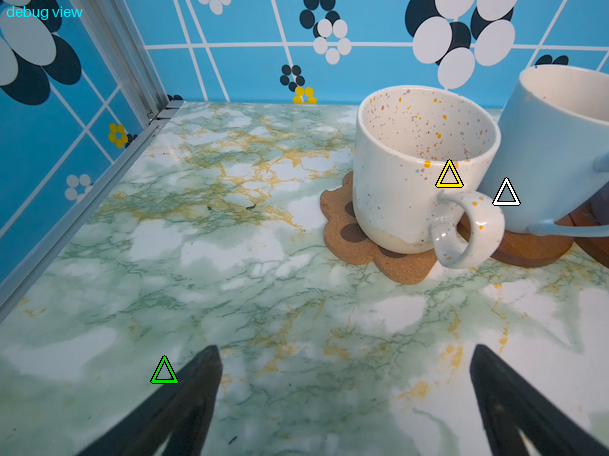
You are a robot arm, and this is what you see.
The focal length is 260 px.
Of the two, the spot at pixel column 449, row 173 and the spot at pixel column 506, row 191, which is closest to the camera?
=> the spot at pixel column 449, row 173
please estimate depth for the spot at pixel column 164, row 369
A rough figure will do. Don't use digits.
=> one hundred eighty-one millimetres
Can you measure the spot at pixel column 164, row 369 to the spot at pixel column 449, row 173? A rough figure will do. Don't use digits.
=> two hundred four millimetres
